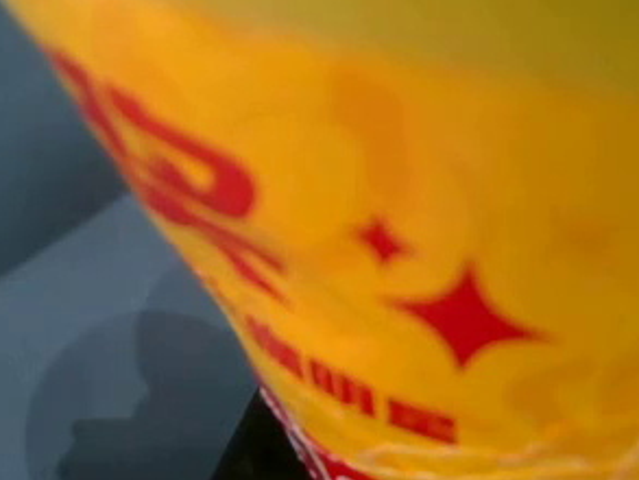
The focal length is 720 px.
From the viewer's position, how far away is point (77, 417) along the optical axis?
0.241 m

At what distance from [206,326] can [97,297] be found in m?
0.041

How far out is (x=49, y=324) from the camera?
10.32 inches

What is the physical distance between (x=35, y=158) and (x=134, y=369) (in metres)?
0.104

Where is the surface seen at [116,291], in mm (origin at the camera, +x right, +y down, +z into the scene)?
(-72, 19, 271)

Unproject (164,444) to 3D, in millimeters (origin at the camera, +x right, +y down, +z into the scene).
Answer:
(-49, 66, 235)

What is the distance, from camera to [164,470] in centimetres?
23.0

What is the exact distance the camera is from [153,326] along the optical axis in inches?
10.31

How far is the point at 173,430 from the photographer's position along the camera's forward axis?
237mm

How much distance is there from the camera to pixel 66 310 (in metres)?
0.266

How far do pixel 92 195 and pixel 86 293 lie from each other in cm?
4.4

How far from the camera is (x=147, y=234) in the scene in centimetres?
28.5

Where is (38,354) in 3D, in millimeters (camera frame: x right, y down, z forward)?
(-94, 39, 255)

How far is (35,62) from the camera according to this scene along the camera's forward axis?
1.088ft

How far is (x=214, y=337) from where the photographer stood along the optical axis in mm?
258
